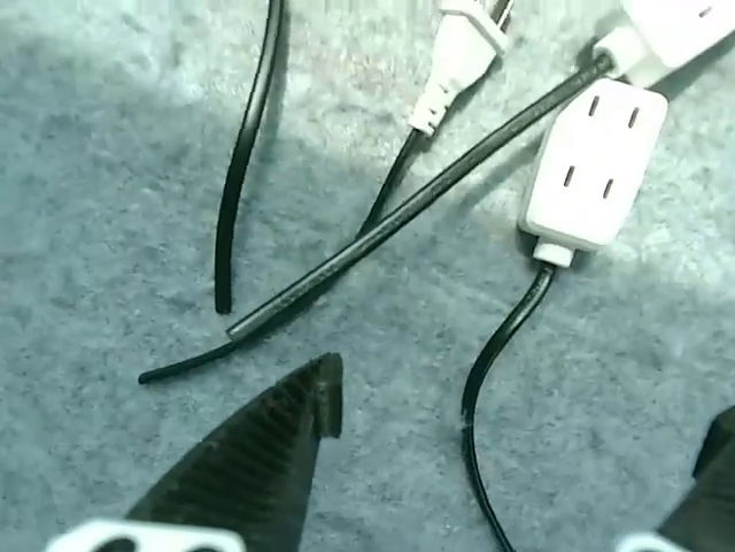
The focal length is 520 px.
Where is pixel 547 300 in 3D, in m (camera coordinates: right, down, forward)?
(0.057, 0.008, 0.176)

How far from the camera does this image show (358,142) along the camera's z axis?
6.87 inches

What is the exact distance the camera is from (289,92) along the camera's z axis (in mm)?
174

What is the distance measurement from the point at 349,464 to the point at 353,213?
0.087 meters

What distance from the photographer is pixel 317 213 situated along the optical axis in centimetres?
17.6

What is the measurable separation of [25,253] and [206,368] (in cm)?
7.4

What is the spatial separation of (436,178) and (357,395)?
3.07 inches

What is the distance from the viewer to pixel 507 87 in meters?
0.172

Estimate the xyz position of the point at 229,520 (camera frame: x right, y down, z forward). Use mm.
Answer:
(-23, 38, 80)

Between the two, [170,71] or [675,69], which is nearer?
[675,69]

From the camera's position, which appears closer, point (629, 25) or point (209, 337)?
point (629, 25)

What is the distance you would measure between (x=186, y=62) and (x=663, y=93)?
0.159 m

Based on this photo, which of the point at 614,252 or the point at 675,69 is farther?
the point at 614,252

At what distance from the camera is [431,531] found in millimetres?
183

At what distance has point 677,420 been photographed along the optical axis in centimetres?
17.7

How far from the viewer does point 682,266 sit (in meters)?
0.174

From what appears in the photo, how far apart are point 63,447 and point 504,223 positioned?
174 mm

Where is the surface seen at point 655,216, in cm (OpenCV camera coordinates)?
(9.1, -2.0, 17.3)

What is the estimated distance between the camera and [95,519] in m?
0.186

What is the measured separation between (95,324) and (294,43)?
0.388 feet

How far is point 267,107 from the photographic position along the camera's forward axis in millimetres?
175
